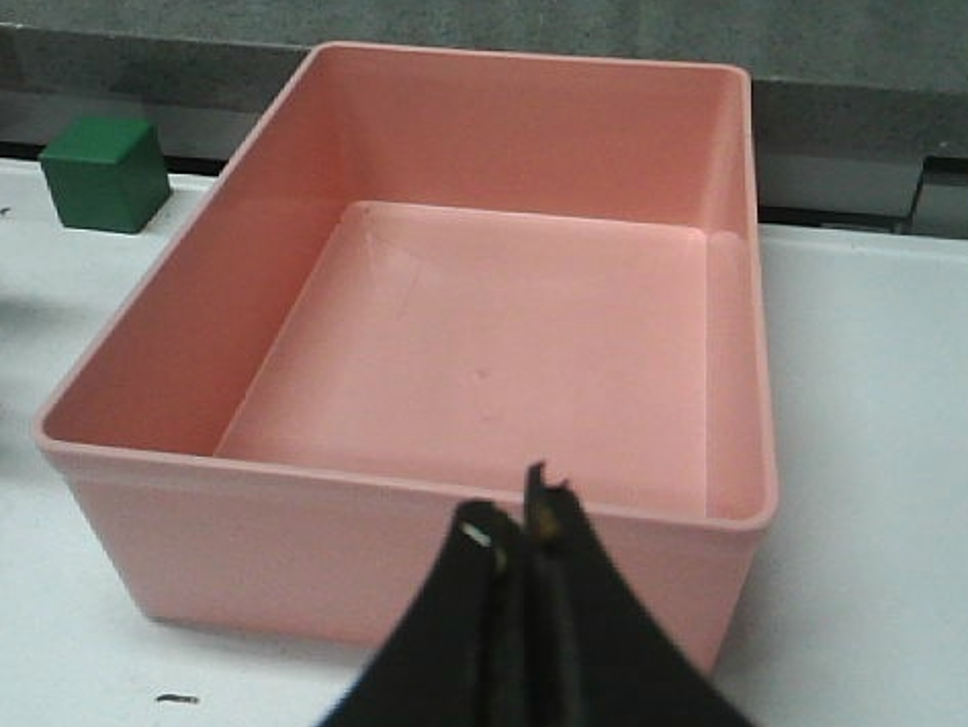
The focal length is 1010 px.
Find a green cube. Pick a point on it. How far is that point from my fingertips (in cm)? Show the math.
Where the fingertips would meet: at (526, 574), depth: about 11.7 cm
Green cube: at (105, 168), depth: about 57.1 cm
Ahead = object depth - fingertip depth = 57.1 - 11.7 = 45.4 cm
Right of the fingertips: about -22.6 cm
Down from the fingertips: about -10.5 cm
Total distance = sqrt(ahead^2 + right^2 + down^2) = sqrt(45.4^2 + (-22.6)^2 + (-10.5)^2) = 51.8 cm
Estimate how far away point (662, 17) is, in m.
0.611
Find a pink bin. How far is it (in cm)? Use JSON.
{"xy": [463, 269], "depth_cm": 56.3}
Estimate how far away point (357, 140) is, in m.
0.590
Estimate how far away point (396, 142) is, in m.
0.587
